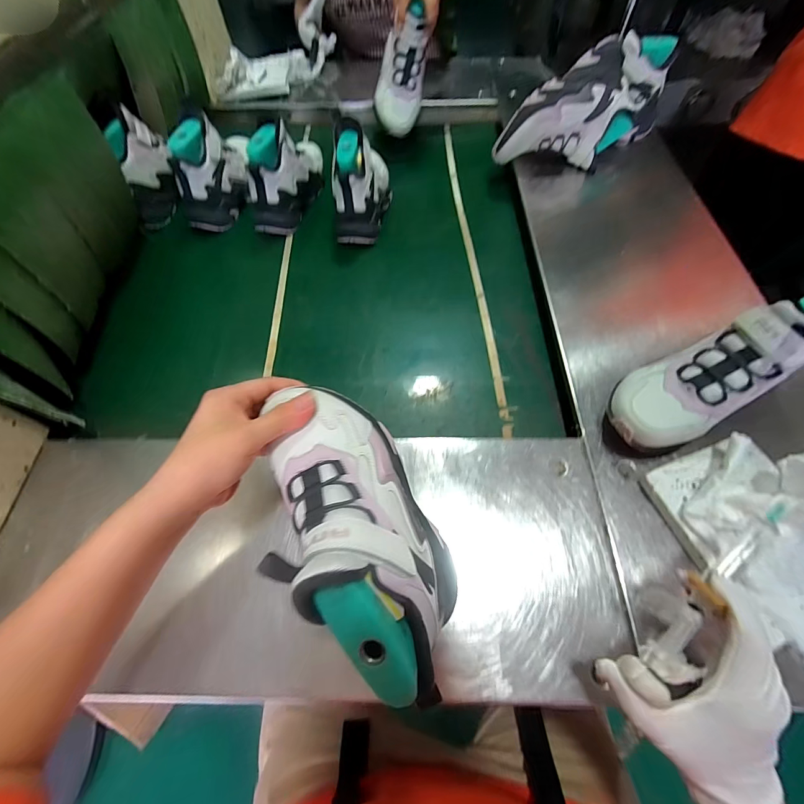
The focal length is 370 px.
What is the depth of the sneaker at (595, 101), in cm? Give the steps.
Opposite edges: (501, 165), (675, 36)
Physical size parallel to the image plane ≈ 37.4 cm
Apparent size = √((675 - 501)² + (165 - 36)²) = 217 px
Distance from the camera = focal length × physical size / apparent size = 370 × 37.4 / 217 = 63.8 cm
